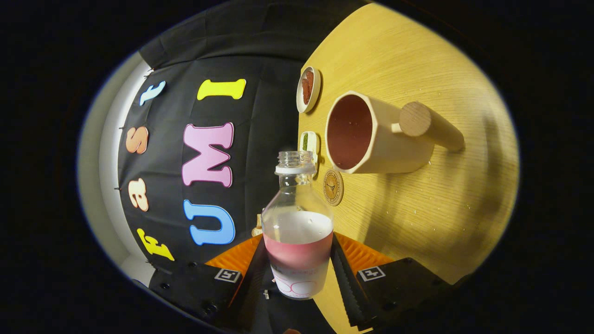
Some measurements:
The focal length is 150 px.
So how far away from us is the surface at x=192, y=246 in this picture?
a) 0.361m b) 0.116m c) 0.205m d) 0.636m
d
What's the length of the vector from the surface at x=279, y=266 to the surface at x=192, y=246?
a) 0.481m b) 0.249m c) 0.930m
c
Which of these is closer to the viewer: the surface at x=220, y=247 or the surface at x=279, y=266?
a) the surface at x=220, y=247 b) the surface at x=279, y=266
b
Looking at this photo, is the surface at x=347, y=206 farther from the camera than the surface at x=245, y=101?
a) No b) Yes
a
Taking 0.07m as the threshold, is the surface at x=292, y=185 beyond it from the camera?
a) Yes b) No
a
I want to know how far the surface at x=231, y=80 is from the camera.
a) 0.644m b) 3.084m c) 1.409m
a
